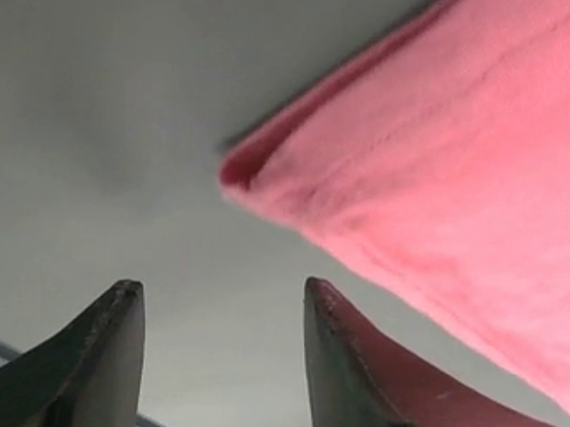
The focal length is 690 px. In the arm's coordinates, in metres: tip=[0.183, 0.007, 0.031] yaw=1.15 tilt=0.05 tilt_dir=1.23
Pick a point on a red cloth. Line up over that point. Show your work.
Red cloth: pixel (541, 161)
Spot straight below the gripper: (216, 212)
Error right in the picture ≈ 0.070 m
Error up in the picture ≈ 0.019 m
Picture right, in the arm's axes = (cos(yaw), sin(yaw)) = (cos(1.15), sin(1.15)) = (0.408, 0.913)
Picture up, in the arm's axes = (-sin(yaw), cos(yaw)) = (-0.913, 0.408)
Move = error right × picture right + error up × picture up = 0.070 × (0.408, 0.913) + 0.019 × (-0.913, 0.408) = (0.011, 0.072) m
New position = tip + move = (0.183, 0.007) + (0.011, 0.072) = (0.194, 0.079) m
Length of the move = √(0.011² + 0.072²) = 0.073 m
Lined up already (within 0.02 m)? 0.073 ≥ 0.02, so no
